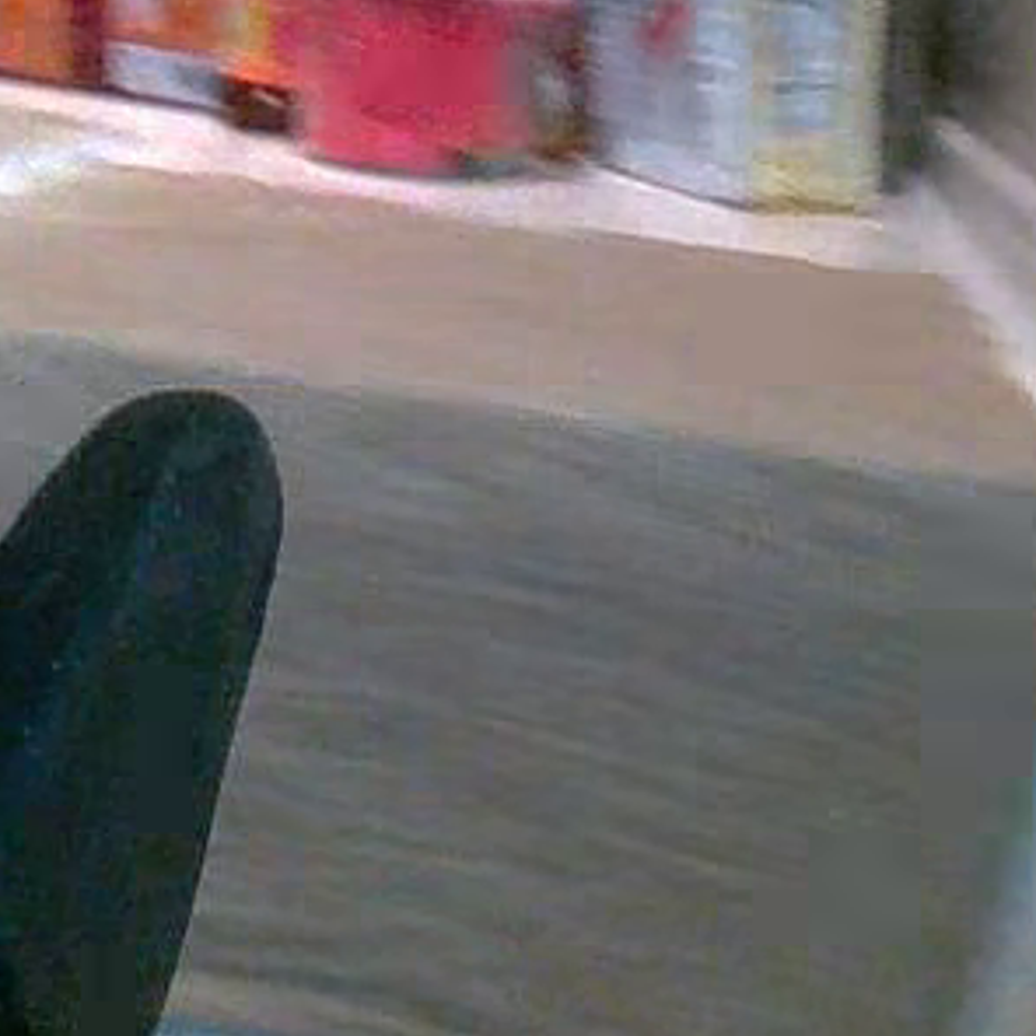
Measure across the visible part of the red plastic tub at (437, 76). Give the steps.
True size ≈ 10.9 cm
Opposite edges: (299, 60), (556, 91)
Size in the image = sqrt((556 - 299)^2 + (91 - 60)^2) = 259 px
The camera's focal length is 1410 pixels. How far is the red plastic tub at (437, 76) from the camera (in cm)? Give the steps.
Distance = focal length * true size / size in the image = 1410 * 10.9 / 259 = 59.3 cm
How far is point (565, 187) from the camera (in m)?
0.62
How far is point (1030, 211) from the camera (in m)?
0.50
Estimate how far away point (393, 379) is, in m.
0.30
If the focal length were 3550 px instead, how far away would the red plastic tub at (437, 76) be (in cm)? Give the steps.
Distance = focal length * true size / size in the image = 3550 * 10.9 / 259 = 149.4 cm
